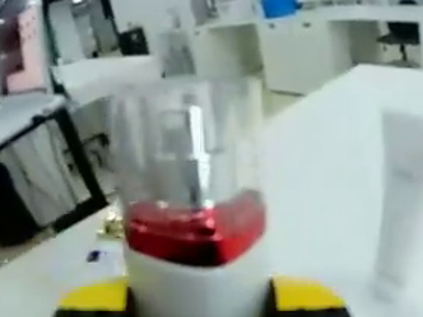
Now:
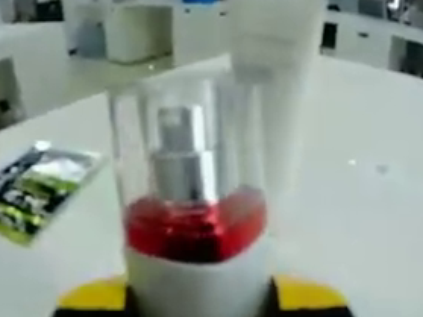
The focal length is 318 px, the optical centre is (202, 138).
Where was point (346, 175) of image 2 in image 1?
out of view
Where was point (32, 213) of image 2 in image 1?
hidden
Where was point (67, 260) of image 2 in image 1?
hidden
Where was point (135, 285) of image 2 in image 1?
on the gripper
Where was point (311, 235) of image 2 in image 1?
out of view
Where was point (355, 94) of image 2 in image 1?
out of view
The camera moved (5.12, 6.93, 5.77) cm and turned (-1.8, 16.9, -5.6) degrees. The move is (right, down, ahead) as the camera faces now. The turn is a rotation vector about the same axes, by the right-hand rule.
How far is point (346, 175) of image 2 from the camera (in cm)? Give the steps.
Same point in image 1: out of view, so can't triangulate
Depth by eye ≈ 32.6 cm
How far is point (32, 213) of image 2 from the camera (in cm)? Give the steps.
Same point in image 1: hidden, so can't triangulate
Depth by eye ≈ 26.9 cm
